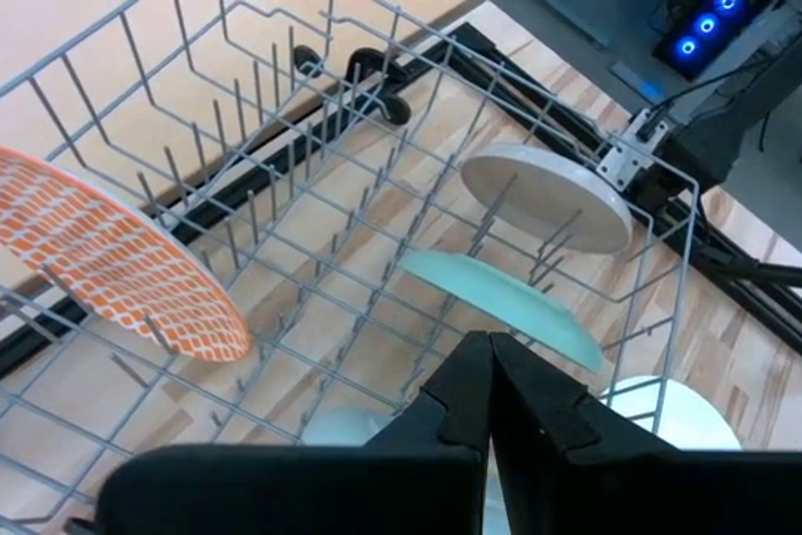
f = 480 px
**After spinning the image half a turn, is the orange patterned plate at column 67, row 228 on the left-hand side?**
no

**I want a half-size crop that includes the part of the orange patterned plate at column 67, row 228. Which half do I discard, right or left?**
right

